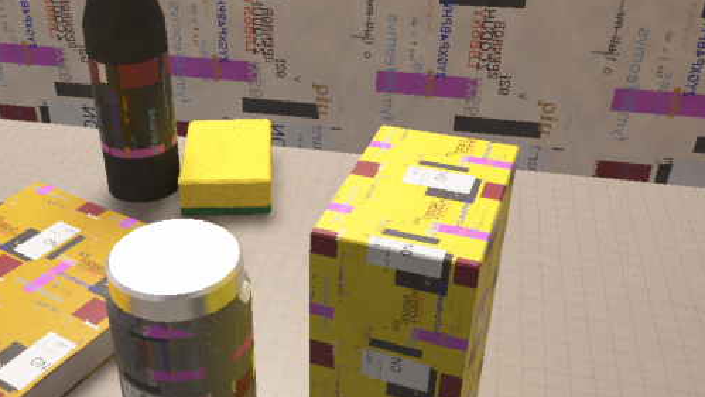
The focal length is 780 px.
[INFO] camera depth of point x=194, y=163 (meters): 0.594
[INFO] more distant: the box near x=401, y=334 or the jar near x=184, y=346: jar
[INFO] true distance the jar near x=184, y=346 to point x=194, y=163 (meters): 0.288
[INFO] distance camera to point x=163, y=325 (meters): 0.324
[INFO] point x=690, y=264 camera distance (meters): 0.554
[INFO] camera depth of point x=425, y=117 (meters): 1.027
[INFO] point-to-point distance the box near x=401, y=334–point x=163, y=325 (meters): 0.107
